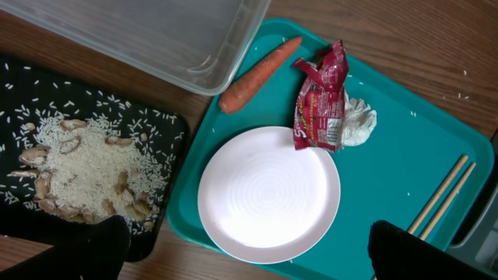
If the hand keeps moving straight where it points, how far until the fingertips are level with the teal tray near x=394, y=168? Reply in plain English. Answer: The approach-axis offset between the TCP and the teal tray near x=394, y=168 is 24.4cm.
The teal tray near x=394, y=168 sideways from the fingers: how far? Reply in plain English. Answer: The lateral shift required before the jaws line up with the teal tray near x=394, y=168 is 21.4cm to the right.
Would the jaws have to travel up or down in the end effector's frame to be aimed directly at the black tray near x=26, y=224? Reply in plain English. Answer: In the tool frame, pointing straight at the black tray near x=26, y=224 requires the gripper to move down.
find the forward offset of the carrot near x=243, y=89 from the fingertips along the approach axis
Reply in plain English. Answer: Along the tool axis, the carrot sits beyond the tool tip by 21.8cm.
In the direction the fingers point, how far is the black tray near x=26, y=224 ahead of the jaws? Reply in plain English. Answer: The forward distance from the fingertips along the approach axis to the black tray near x=26, y=224 is 15.4cm.
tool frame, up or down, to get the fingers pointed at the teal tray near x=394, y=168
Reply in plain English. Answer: In the end effector's frame, pointing straight at the teal tray near x=394, y=168 requires the gripper to move down.
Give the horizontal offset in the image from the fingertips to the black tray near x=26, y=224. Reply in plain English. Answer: The arm's lateral step to align the jaws with the black tray near x=26, y=224 is 26.7cm to the left.
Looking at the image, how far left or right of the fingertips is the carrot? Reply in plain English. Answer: With respect to the gripper tips, the lateral displacement of the carrot is 0.7cm to the left.
